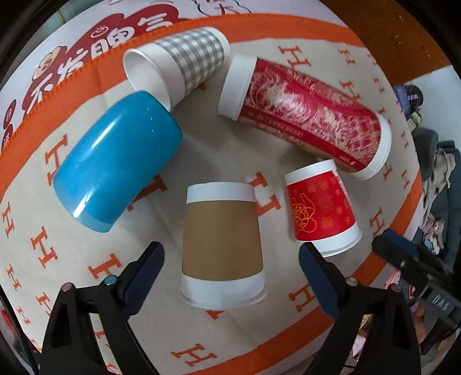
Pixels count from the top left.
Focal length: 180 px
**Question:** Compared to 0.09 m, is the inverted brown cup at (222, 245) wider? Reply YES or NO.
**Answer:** NO.

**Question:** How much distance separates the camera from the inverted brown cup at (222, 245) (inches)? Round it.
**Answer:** 4 in.

